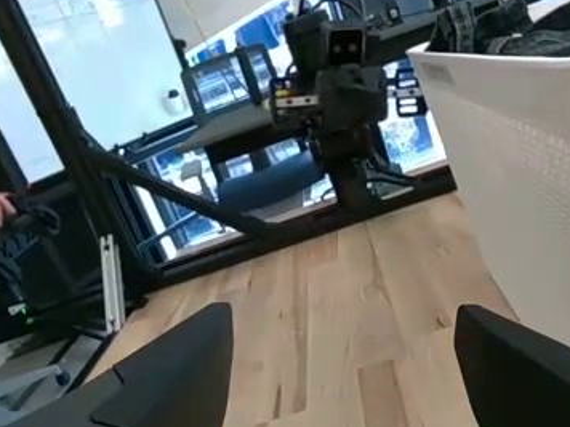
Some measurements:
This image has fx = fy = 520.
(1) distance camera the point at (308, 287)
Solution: 60.3 centimeters.
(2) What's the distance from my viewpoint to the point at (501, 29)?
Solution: 44.6 centimeters.
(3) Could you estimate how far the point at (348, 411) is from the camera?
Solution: 37.3 centimeters.
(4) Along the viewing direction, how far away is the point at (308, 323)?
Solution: 51.9 centimeters.
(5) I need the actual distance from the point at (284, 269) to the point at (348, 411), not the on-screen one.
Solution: 32.3 centimeters.
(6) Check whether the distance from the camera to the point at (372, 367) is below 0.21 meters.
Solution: No.
